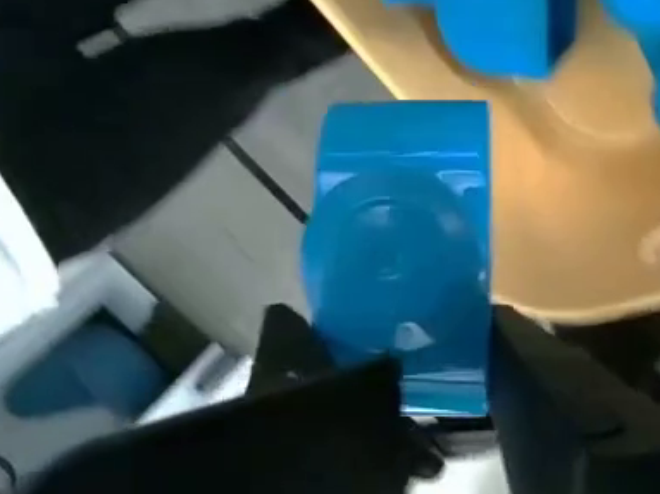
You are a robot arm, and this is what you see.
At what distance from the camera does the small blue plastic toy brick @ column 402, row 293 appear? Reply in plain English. 8.9 cm, roughly.
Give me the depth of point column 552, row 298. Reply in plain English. It's roughly 17.9 cm from the lens.
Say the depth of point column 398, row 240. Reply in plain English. 8.8 cm.
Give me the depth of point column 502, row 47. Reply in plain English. Looks like 15.4 cm.
